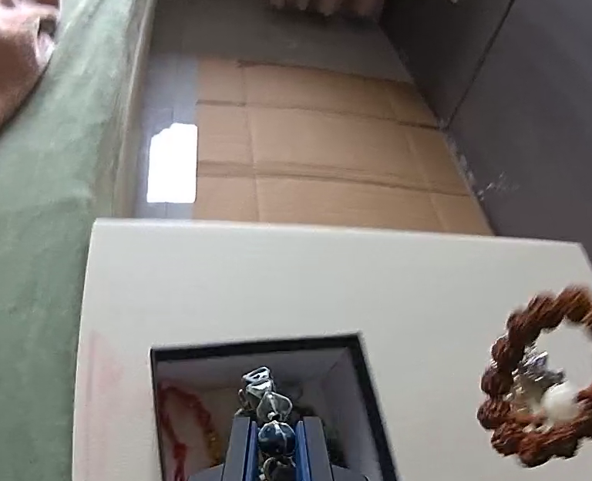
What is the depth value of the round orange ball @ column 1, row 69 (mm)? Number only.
Round orange ball not visible
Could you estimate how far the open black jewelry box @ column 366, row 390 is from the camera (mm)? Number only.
219
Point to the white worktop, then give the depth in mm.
column 193, row 282, 295 mm
